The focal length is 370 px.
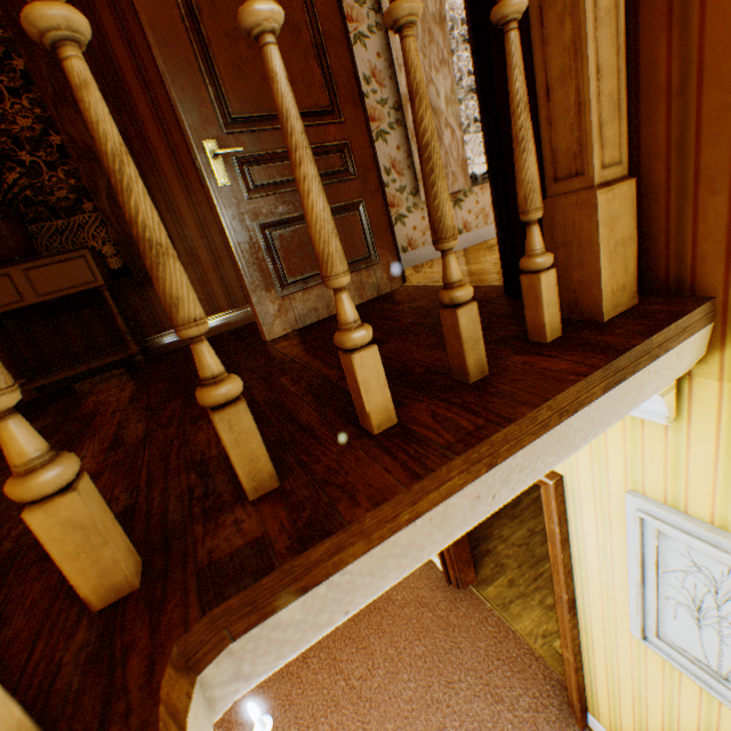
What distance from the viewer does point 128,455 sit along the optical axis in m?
1.29

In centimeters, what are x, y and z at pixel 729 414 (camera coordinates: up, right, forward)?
(-17, 128, 128)

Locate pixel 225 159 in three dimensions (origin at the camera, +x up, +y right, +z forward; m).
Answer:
(1.22, -0.82, 2.15)

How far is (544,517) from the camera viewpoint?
232 cm

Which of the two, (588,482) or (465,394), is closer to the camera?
(465,394)

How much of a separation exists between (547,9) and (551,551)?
2699mm

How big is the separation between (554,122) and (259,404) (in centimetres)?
138

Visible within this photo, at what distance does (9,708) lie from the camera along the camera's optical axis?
46 centimetres

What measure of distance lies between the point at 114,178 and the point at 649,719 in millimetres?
3708

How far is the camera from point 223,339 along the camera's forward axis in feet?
9.75

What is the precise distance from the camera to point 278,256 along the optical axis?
7.91 feet

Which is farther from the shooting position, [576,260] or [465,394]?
[576,260]

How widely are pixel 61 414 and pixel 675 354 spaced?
2.92 metres

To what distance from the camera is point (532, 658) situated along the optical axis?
339 cm

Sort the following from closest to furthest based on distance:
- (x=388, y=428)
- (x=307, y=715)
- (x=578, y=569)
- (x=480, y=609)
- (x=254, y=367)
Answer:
(x=388, y=428) → (x=254, y=367) → (x=578, y=569) → (x=307, y=715) → (x=480, y=609)

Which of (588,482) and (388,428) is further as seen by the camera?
(588,482)

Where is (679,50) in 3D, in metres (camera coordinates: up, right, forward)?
(0.90, 0.90, 1.05)

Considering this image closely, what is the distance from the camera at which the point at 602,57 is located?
104cm

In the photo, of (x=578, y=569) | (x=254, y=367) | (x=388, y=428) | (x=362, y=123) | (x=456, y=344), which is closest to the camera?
(x=388, y=428)

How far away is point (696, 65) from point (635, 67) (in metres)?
0.17

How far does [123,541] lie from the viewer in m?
0.70

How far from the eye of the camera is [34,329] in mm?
2730

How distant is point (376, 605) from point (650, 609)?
3159 mm
